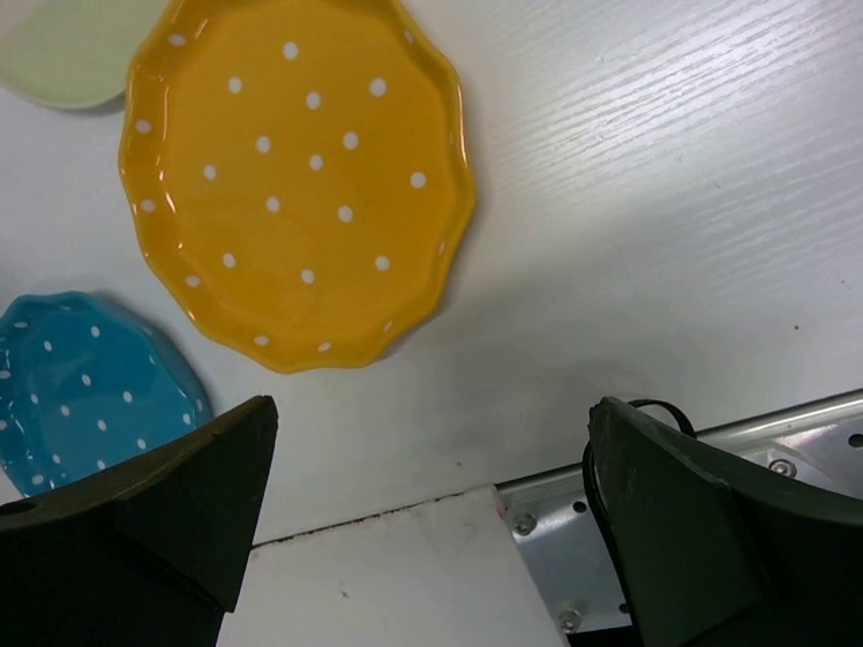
Looking at the fingertips, which is closer: the orange dotted plate near (290, 189) or the teal dotted plate near (81, 391)?

orange dotted plate

Tell me if the metal bracket near (820, 450) is further right than the fingers. Answer yes or no.

Yes.

How far forward until the jaws are level with the metal bracket near (820, 450)? Report lengths in cm.

2.1

